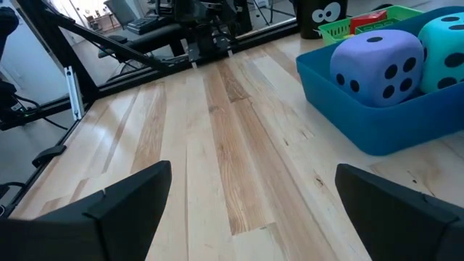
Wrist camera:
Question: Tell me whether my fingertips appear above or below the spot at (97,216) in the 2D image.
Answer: above

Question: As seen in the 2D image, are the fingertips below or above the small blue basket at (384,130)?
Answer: below

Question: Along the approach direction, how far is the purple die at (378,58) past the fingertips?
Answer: ~18.0cm

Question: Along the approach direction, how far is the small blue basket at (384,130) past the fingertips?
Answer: ~11.6cm

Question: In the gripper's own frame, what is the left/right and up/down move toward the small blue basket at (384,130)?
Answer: 13.7cm to the right, 2.2cm down

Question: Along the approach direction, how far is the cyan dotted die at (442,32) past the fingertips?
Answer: ~18.6cm

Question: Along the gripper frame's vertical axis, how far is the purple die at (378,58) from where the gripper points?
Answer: 4.1cm up

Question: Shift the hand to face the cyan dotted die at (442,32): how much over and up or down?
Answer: 22.3cm to the right, 6.7cm up

